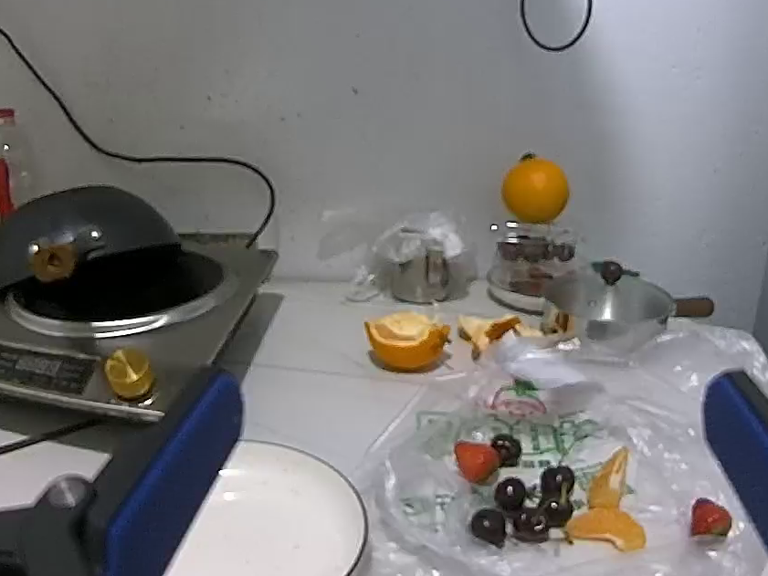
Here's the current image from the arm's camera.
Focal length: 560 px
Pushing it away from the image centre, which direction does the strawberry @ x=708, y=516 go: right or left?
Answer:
right
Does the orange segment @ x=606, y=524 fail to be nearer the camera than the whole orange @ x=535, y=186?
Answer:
no
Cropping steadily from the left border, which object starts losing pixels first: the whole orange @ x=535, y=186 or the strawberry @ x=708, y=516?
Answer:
the whole orange
